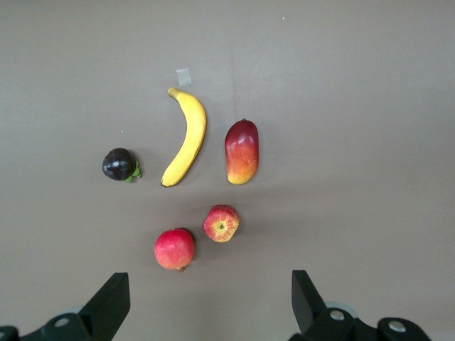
(1) If fog creeps into the image from the top edge, which of the apple at column 220, row 223 or the banana at column 189, row 135 is swallowed first?
Solution: The banana.
(2) Ranked by vertical place in the image, with rank 1 nearest the top edge, which of the banana at column 189, row 135 or the apple at column 220, row 223 has the lower-numbered rank?
Solution: The banana.
(3) If the gripper must move toward the banana at column 189, row 135, should it shift left or right in this view?
Solution: Left.
